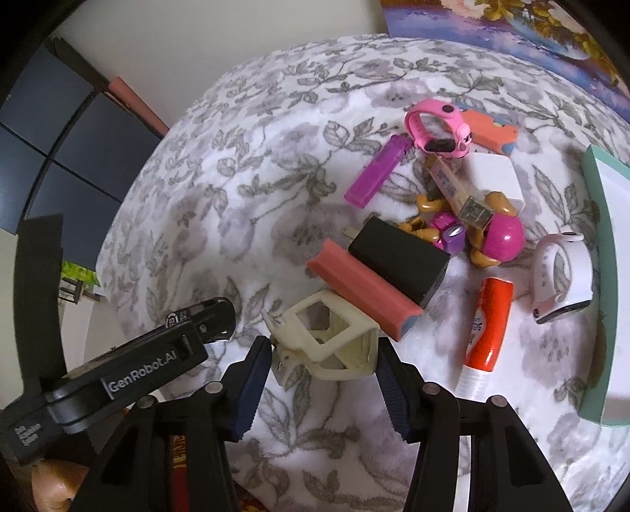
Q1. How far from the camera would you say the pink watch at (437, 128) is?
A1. 17.7 cm

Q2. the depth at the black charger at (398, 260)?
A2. 11.8 cm

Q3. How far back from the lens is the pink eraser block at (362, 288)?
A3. 12.0 cm

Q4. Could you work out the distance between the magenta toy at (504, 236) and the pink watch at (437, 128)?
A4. 13.7 cm

